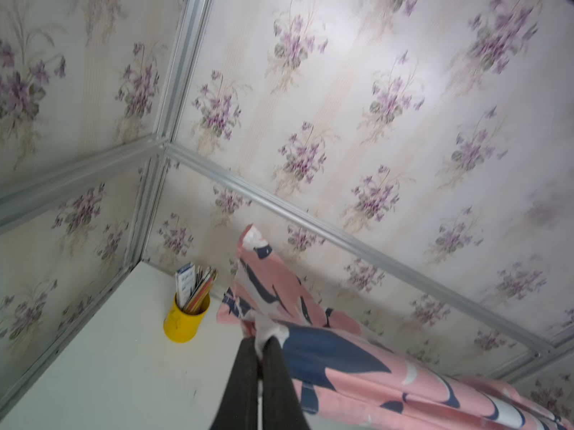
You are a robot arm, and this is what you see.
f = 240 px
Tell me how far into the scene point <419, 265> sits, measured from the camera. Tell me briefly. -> It's 722 millimeters away.
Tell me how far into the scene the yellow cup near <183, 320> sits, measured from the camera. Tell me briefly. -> It's 565 millimeters away.
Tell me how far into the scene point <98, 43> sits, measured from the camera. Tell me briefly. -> It's 301 millimeters away.
